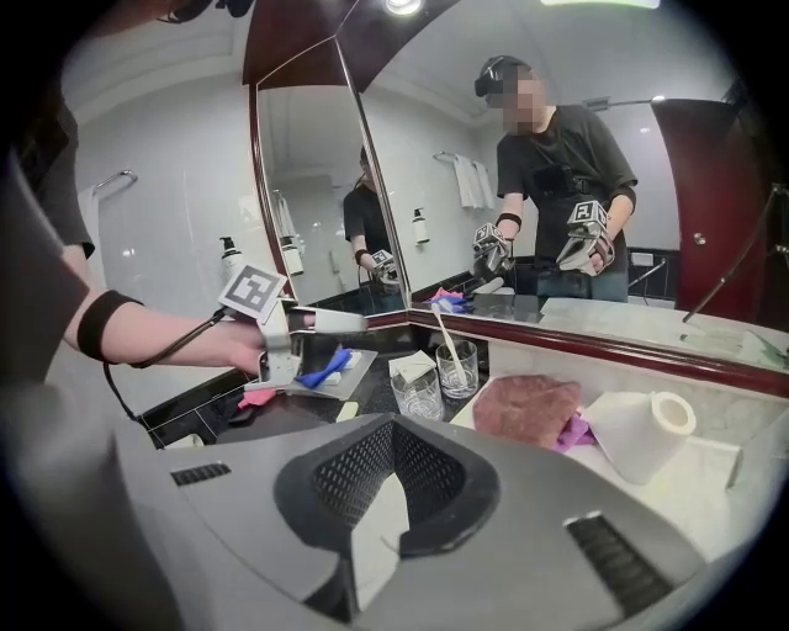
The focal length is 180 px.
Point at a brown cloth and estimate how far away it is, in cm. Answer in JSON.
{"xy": [530, 408], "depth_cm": 22.2}
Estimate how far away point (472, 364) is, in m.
0.321
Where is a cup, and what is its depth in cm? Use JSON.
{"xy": [453, 388], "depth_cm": 34.4}
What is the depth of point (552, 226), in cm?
56.4
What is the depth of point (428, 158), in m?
0.868
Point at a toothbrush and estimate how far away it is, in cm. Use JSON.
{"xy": [434, 307], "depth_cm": 40.1}
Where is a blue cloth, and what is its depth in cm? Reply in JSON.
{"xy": [313, 382], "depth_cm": 39.4}
